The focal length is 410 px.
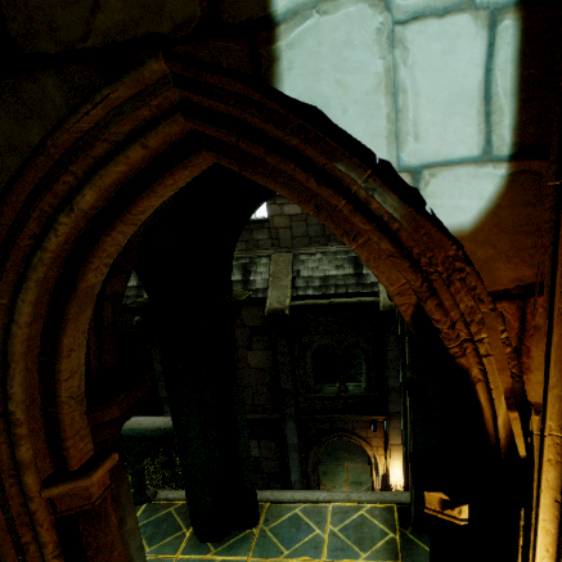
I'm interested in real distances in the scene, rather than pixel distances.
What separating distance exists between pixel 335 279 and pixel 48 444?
40.4 feet

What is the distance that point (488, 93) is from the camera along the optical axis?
1.31m

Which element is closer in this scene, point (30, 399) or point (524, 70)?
point (524, 70)

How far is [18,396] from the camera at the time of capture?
79.5 inches

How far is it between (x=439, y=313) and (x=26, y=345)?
183 centimetres

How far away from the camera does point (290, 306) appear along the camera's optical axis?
13764mm

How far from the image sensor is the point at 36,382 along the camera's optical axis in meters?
2.15

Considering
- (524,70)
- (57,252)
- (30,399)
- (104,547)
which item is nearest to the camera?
(524,70)

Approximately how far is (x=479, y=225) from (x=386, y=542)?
5084 mm

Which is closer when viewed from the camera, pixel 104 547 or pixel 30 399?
pixel 30 399

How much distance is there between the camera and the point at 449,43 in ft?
4.27

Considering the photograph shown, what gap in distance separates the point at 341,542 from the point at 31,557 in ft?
13.3

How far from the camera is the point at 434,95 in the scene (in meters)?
1.34

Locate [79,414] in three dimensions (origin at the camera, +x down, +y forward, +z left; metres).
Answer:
(0.73, 2.29, 1.07)

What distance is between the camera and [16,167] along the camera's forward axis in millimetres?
1683

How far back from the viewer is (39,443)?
2193 mm

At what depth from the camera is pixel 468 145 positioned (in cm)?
133

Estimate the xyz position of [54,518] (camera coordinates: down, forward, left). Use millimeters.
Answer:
(1286, 2245, 1199)

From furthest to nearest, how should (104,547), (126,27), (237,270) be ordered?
(237,270), (104,547), (126,27)

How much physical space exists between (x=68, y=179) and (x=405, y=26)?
4.44 ft

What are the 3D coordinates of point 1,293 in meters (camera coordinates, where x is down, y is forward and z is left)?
(0.07, 1.90, 1.18)

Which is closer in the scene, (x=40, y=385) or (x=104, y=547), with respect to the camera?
(x=40, y=385)

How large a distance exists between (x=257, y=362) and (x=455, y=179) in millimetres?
13984
